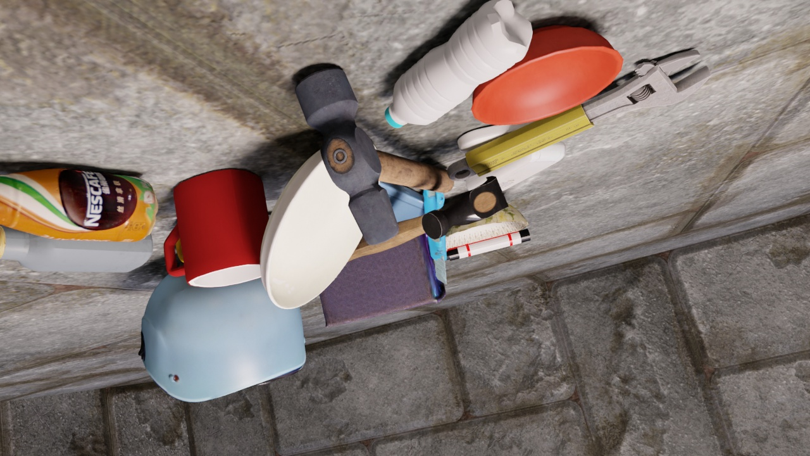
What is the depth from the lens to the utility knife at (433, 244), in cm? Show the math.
Edges: (433, 191), (436, 278)
Physical size parallel to the image plane ≈ 12.0 cm
Size in pixels = √((436 − 433)² + (278 − 191)²) = 87 px
Focal length ≈ 580 px
Depth = focal length × physical size ÷ size in pixels = 580 × 12.0 ÷ 87 = 80.0 cm
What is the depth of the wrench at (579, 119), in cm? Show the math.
Edges: (449, 165), (709, 69)
Physical size parallel to the image plane ≈ 28.3 cm
Size in pixels = √((709 − 449)² + (165 − 69)²) = 277 px
Depth = focal length × physical size ÷ size in pixels = 580 × 28.3 ÷ 277 = 59.3 cm
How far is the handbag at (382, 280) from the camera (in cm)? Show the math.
Edges: (321, 305), (433, 267)
Physical size parallel to the image plane ≈ 19.1 cm
Size in pixels = √((433 − 321)² + (305 − 267)²) = 118 px
Depth = focal length × physical size ÷ size in pixels = 580 × 19.1 ÷ 118 = 93.9 cm
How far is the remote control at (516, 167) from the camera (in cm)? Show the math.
Edges: (468, 190), (564, 152)
Physical size parallel to the image plane ≈ 13.1 cm
Size in pixels = √((564 − 468)² + (190 − 152)²) = 103 px
Depth = focal length × physical size ÷ size in pixels = 580 × 13.1 ÷ 103 = 73.8 cm
